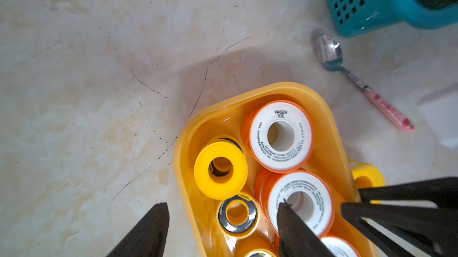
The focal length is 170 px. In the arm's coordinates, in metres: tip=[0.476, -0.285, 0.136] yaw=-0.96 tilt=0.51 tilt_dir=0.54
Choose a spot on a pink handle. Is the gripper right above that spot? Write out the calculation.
Pink handle: at (382, 104)
Where the gripper would land: (215, 172)
Offset right in the image ≈ 0.221 m
Offset up in the image ≈ 0.073 m
Image right, in the arm's axes = (cos(yaw), sin(yaw)) = (cos(-0.96), sin(-0.96)) = (0.574, -0.819)
Image up, in the arm's axes = (-sin(yaw), cos(yaw)) = (0.819, 0.574)
Move = offset right × image right + offset up × image up = 0.221 × (0.574, -0.819) + 0.073 × (0.819, 0.574) = (0.187, -0.139) m
Target = tip + move = (0.476, -0.285) + (0.187, -0.139) = (0.663, -0.424) m
Length of the move = √(0.187² + (-0.139)²) = 0.233 m
Lined up (within 0.02 m)? 0.233 ≥ 0.02, so no
